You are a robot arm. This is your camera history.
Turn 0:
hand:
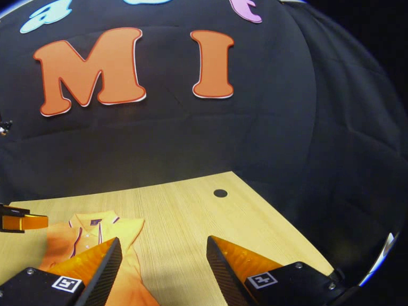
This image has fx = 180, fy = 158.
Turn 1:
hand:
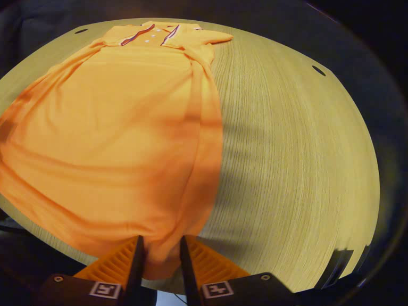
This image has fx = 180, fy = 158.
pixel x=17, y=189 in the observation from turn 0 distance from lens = 37 cm
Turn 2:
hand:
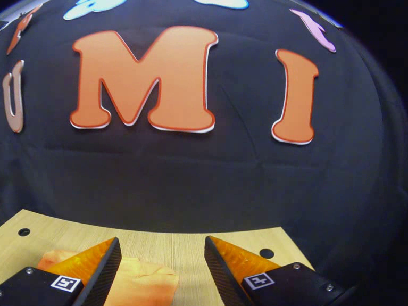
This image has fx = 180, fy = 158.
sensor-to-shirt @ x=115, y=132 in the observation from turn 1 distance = 15 cm
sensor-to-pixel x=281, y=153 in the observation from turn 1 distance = 18 cm
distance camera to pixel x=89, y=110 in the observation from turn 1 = 16 cm
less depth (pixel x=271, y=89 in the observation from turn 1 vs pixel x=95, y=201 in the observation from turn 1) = pixel x=95, y=201 in the observation from turn 1
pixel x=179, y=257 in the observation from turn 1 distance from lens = 11 cm
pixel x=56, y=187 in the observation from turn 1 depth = 11 cm
